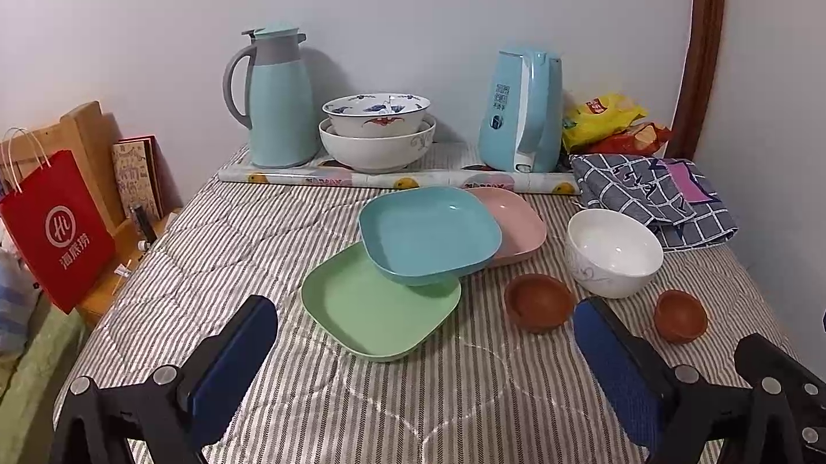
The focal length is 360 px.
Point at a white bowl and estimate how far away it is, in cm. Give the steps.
Location: (363, 153)
Edges: (324, 146), (431, 144)
Span in the image = √((431 - 324)² + (146 - 144)²) = 107 px
Physical span ≈ 16.7 cm
Distance from the camera = focal length · physical span / span in the image = 360 · 16.7 / 107 = 56.2 cm
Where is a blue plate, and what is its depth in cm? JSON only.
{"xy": [427, 234], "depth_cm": 39.6}
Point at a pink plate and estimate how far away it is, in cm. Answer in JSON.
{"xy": [523, 229], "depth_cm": 45.3}
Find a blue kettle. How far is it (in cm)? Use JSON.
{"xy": [520, 127], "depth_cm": 52.7}
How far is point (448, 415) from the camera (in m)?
0.25
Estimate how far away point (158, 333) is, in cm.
28.5
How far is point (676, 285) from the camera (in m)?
0.37
